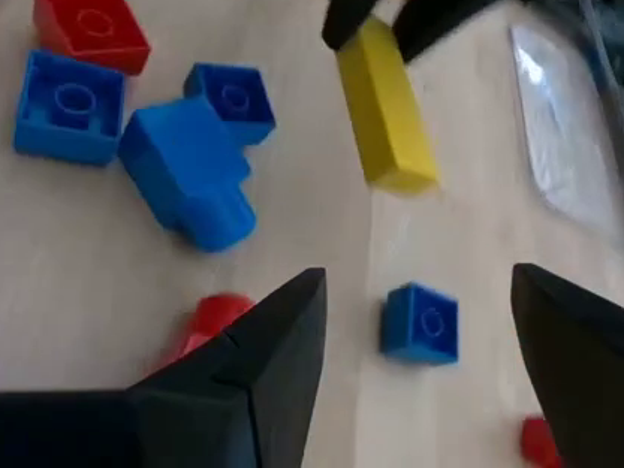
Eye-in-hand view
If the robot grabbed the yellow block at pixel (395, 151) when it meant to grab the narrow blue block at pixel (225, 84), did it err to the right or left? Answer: right
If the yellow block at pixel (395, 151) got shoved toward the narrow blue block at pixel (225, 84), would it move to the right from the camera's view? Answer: no
